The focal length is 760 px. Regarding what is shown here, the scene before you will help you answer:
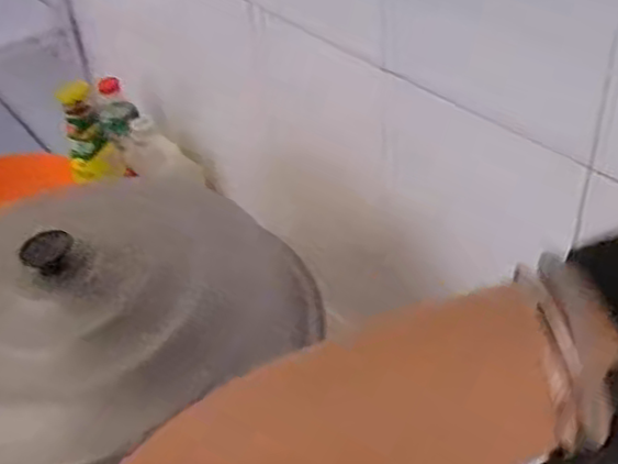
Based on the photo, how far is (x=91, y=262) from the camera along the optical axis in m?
0.57

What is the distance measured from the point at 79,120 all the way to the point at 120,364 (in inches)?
16.24

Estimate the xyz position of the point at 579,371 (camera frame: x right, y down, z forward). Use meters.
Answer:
(0.078, 0.040, 0.220)

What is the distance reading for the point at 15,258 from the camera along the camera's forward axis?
55.7 cm

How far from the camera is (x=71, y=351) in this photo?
530mm

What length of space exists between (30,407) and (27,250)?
0.11 metres

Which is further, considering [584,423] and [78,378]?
[78,378]

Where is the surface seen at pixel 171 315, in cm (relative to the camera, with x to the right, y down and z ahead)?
(-9.9, 6.0, 54.5)

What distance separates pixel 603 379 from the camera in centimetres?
22.2

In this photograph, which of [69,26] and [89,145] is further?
[69,26]

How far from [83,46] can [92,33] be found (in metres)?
0.03

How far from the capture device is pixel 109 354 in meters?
0.54

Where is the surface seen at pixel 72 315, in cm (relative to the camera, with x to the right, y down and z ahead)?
(-16.9, 6.0, 54.1)

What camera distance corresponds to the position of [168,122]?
107.7cm

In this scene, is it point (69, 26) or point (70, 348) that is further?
point (69, 26)

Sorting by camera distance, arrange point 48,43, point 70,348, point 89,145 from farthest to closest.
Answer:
point 48,43
point 89,145
point 70,348

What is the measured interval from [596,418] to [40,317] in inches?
16.68

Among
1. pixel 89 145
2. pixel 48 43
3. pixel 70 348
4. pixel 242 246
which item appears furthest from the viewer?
pixel 48 43

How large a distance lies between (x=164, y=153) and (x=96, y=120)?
3.55 inches

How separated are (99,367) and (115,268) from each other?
0.255ft

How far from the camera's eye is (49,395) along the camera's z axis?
531 millimetres

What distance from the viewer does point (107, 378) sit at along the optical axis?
1.786ft

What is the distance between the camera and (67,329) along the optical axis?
0.54 m
